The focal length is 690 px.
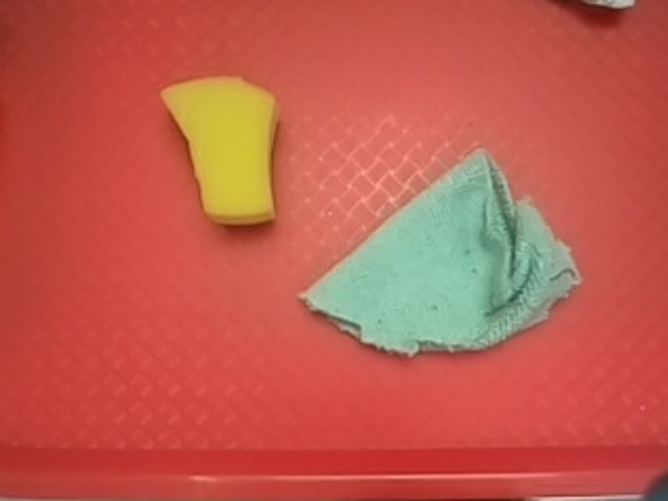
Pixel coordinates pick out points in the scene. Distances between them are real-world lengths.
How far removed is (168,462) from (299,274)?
9.6cm

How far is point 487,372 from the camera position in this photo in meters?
0.286

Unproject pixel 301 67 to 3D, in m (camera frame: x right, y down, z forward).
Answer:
(-0.014, -0.080, 0.312)

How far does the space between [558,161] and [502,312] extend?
0.072 m

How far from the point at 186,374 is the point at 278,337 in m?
0.042

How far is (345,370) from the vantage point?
0.290 meters

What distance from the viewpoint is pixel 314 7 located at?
31.6 cm

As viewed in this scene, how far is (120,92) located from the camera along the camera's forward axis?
1.032 ft

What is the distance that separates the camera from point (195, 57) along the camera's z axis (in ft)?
1.035

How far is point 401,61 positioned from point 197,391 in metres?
0.168

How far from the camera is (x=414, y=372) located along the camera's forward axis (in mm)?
288

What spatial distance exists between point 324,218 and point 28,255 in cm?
12.9

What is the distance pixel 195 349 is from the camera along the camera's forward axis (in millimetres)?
294

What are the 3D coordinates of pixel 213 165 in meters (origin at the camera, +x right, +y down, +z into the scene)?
(-0.048, -0.034, 0.284)

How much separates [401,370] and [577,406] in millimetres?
77

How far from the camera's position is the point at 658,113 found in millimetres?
302

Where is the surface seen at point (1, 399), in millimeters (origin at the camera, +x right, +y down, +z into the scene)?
(-143, 63, 295)

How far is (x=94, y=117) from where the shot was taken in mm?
313
